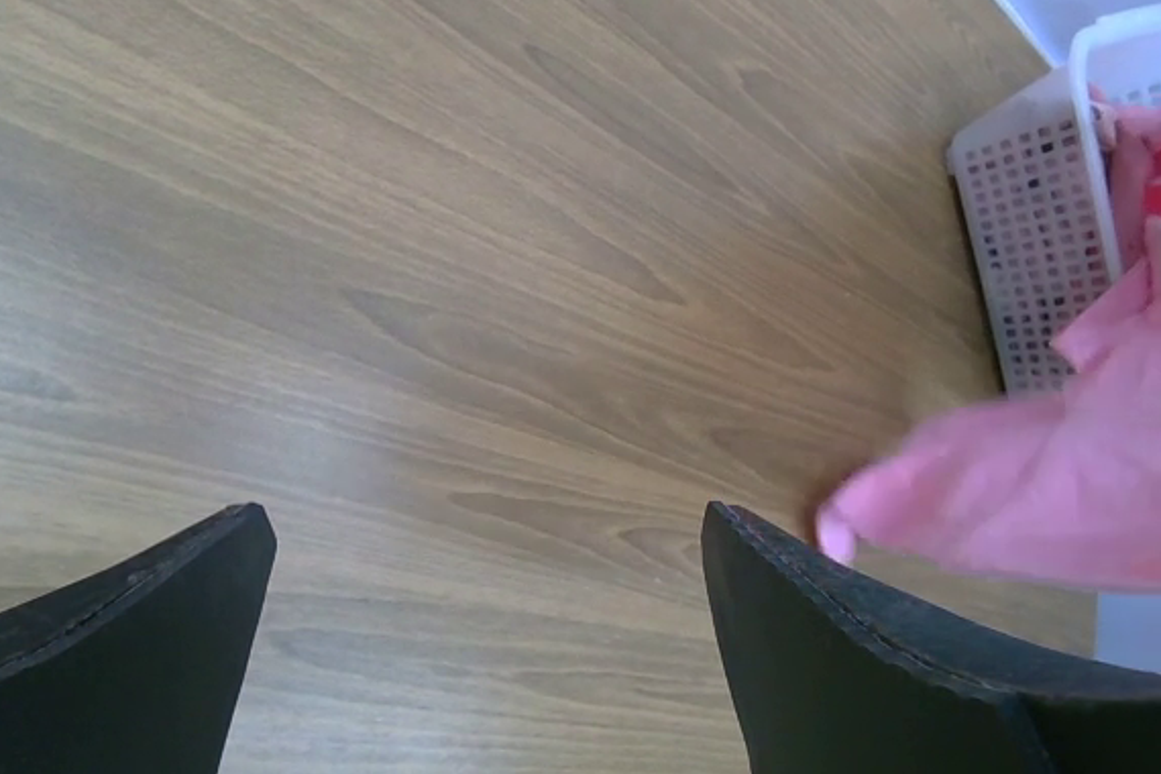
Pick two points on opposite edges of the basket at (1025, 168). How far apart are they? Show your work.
Actual size ≈ 22.9 cm
Edges: (998, 361), (1078, 33)
Size in pixels = √((1078 - 998)² + (361 - 33)²) = 338 px
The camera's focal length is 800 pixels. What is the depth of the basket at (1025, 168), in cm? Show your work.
Distance = focal length × actual size / size in pixels = 800 × 22.9 / 338 = 54.2 cm
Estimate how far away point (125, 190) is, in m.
0.27
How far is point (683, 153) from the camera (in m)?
0.43
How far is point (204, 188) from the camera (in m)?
0.29
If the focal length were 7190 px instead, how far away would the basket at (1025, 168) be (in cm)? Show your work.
Distance = focal length × actual size / size in pixels = 7190 × 22.9 / 338 = 487.1 cm
